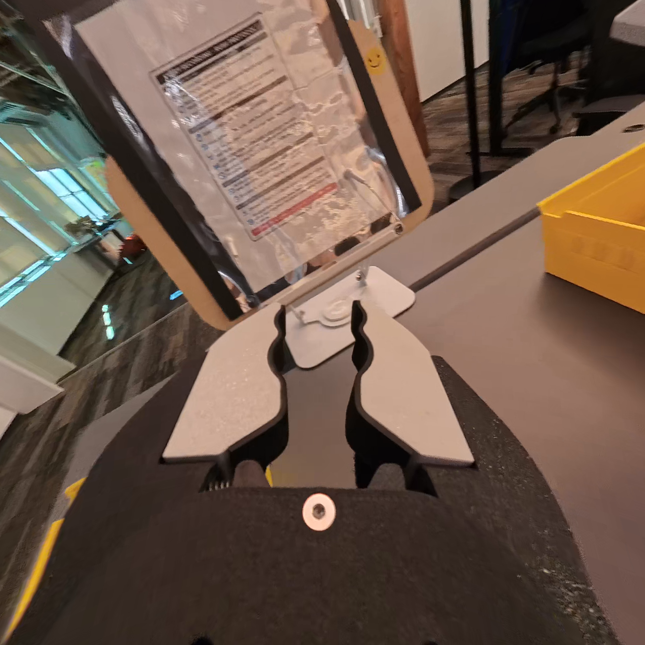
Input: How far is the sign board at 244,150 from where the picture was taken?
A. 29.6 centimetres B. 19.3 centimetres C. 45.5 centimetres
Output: A. 29.6 centimetres
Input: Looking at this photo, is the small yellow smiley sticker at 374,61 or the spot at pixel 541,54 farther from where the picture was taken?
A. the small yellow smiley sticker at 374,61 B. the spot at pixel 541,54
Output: B. the spot at pixel 541,54
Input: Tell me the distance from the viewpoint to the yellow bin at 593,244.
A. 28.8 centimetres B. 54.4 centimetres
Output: A. 28.8 centimetres
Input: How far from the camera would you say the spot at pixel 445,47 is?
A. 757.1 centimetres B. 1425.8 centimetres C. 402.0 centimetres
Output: C. 402.0 centimetres
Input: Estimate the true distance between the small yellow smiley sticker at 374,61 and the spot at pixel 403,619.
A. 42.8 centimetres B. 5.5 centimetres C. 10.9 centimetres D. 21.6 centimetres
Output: A. 42.8 centimetres
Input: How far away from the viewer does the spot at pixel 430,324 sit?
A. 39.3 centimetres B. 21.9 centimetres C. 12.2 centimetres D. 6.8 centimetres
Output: A. 39.3 centimetres
